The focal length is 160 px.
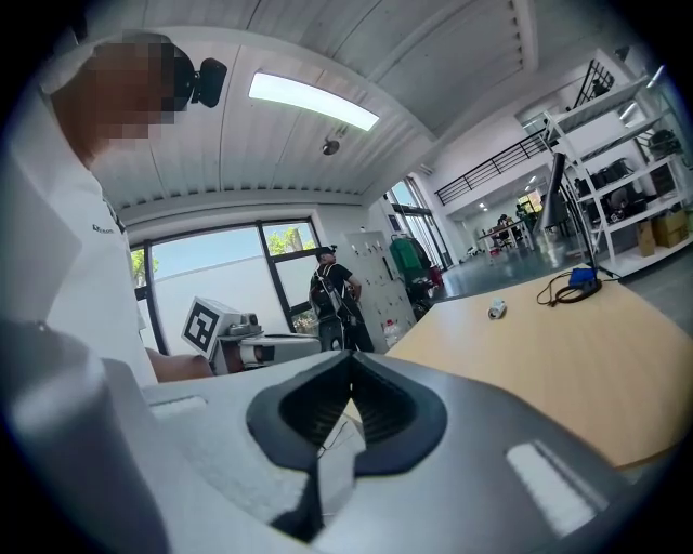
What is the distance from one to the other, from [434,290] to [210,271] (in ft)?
12.941

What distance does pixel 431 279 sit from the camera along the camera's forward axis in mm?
3598

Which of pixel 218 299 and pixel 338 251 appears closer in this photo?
pixel 218 299

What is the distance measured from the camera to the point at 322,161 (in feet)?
6.428

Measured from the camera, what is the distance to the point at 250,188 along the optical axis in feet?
6.166

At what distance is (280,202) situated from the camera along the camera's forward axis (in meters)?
2.186

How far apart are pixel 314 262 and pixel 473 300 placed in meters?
2.258

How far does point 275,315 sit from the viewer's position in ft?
6.792

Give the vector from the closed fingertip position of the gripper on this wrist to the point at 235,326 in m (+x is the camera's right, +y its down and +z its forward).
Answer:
(-0.156, 0.021, 0.089)

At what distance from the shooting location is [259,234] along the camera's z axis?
218.9 centimetres

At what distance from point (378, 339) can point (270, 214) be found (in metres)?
2.369

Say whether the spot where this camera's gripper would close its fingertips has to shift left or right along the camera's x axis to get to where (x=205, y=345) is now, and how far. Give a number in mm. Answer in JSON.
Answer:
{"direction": "left", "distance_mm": 179}

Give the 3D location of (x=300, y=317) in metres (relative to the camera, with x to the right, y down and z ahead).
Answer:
(-0.729, 0.627, 2.208)

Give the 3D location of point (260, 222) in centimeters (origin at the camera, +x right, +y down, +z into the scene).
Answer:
(-137.8, -76.0, 222.2)

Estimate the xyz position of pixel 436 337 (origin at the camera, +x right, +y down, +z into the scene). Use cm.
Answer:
(37.5, 28.5, 65.8)

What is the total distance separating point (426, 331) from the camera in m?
0.750

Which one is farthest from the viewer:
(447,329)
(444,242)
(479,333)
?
(444,242)

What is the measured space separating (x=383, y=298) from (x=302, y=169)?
210.2 cm

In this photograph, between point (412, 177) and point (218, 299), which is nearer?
point (218, 299)

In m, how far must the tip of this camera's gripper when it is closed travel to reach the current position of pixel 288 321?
2.250

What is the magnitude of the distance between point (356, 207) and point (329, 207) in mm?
674

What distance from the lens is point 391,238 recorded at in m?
3.326

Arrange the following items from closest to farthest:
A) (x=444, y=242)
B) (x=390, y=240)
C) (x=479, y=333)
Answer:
(x=479, y=333) → (x=390, y=240) → (x=444, y=242)

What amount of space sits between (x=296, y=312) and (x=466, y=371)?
7.033 ft

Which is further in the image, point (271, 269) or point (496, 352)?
point (271, 269)

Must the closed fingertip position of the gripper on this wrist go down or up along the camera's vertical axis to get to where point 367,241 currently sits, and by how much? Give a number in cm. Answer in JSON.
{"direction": "up", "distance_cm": 51.8}

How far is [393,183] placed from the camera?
2702 mm
